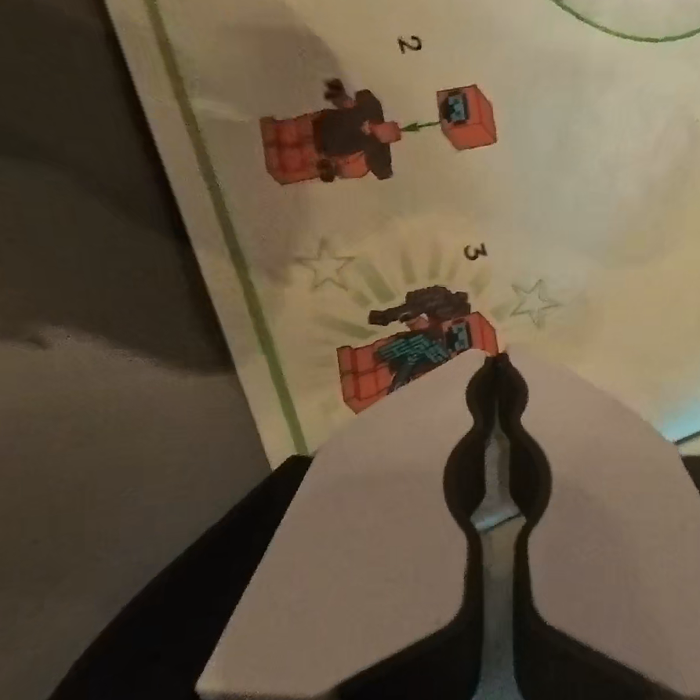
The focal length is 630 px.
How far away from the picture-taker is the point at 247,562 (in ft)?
0.268

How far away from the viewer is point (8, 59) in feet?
0.479

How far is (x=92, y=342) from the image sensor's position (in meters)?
0.139

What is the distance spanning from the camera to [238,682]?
0.067m

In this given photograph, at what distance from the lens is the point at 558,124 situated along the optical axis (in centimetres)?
15.3

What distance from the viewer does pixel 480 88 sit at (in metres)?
0.152

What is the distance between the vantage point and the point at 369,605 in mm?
72

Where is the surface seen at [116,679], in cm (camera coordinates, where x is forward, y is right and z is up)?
(7.0, -2.3, -3.4)

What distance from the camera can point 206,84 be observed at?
148mm

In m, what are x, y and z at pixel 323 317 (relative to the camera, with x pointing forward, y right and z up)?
(0.143, -0.004, 0.007)

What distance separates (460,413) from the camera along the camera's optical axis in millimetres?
103
